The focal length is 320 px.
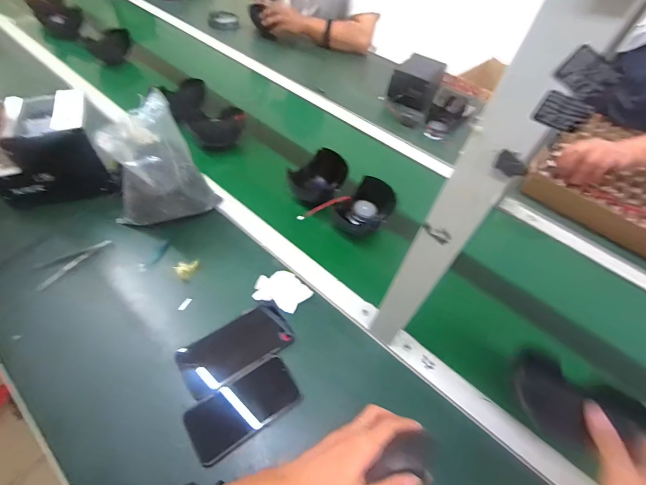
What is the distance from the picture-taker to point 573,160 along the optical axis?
27.59 inches

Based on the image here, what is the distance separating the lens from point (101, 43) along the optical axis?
0.909 m

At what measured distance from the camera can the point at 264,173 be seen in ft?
2.630

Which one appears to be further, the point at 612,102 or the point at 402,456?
the point at 612,102

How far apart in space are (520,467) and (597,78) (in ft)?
1.469

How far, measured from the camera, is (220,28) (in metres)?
1.222

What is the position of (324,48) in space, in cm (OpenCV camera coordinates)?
(0.5, -70.0, 120.2)

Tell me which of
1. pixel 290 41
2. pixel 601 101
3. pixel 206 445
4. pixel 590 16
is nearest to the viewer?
pixel 590 16

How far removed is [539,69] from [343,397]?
472mm

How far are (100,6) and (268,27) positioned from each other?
0.763 m

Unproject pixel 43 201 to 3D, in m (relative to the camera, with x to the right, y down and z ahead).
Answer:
(-0.515, -0.074, 0.585)

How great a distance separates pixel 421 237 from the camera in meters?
0.335

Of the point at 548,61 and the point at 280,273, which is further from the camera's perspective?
the point at 280,273

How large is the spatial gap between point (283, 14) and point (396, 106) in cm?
53.6

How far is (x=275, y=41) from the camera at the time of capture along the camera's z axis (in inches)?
48.66

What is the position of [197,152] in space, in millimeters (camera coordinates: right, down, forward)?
(-291, -206, 748)

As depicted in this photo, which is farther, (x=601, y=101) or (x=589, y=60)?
(x=601, y=101)

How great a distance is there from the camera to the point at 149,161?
1.600 feet

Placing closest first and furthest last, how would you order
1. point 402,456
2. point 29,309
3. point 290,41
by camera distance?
point 402,456 → point 29,309 → point 290,41

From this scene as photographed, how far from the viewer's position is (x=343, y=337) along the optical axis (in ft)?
1.710

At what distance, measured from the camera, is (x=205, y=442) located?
38.8 cm

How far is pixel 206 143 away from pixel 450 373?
676mm

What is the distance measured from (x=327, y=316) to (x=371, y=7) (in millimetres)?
1163
